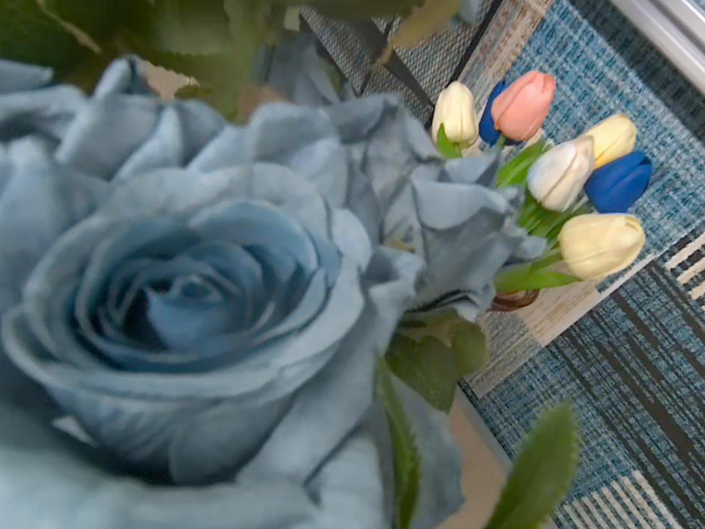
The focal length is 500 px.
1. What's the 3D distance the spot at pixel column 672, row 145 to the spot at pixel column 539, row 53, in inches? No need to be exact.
6 inches
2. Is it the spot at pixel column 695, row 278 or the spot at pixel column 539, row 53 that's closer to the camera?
the spot at pixel column 695, row 278
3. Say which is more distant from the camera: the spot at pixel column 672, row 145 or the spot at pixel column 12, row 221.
the spot at pixel column 672, row 145
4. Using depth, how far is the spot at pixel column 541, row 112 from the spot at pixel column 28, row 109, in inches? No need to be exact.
12 inches
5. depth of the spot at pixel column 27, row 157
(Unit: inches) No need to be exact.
3 inches
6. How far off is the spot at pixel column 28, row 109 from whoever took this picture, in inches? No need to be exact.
3 inches
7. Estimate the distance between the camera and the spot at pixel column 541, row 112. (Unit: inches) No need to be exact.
12 inches
